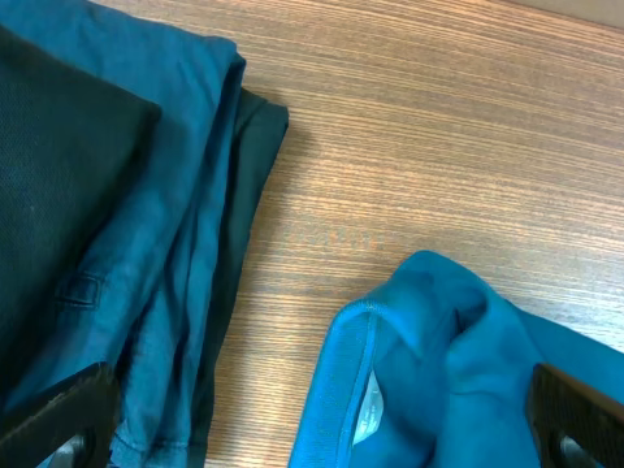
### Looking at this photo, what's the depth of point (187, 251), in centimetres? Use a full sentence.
Along the camera's viewing axis, point (187, 251) is 21.5 centimetres out.

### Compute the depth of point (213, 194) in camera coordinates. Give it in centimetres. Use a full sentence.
The camera is separated from point (213, 194) by 22.3 centimetres.

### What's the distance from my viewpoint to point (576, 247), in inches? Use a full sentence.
The range from the camera to point (576, 247) is 11.8 inches.

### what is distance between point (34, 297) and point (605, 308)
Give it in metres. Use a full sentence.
The distance of point (34, 297) from point (605, 308) is about 0.347 metres.

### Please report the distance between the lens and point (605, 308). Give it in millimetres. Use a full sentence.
Point (605, 308) is at a depth of 297 millimetres.

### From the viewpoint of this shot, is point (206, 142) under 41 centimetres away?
Yes.

